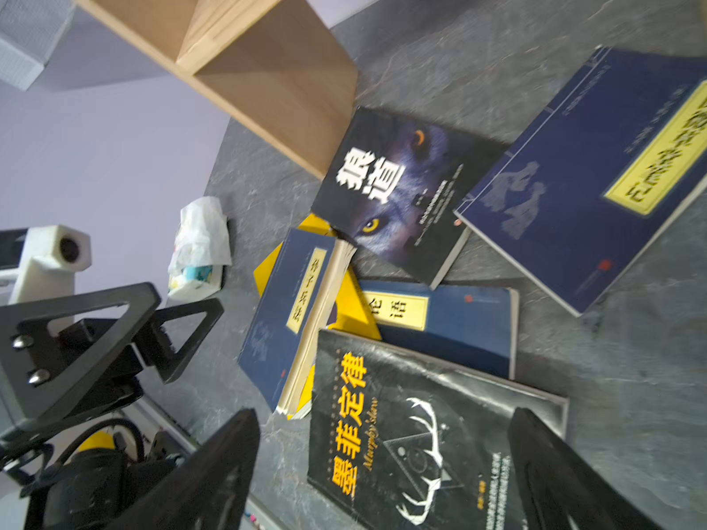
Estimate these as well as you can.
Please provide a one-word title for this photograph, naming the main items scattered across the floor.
Books
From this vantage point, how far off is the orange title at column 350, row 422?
279 millimeters
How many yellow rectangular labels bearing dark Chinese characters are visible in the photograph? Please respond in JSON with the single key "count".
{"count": 3}
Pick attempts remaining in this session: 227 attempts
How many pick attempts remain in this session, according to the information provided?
227 attempts
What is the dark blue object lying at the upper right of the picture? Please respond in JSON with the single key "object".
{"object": "book"}
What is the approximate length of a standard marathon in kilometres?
About 42.2 kilometres
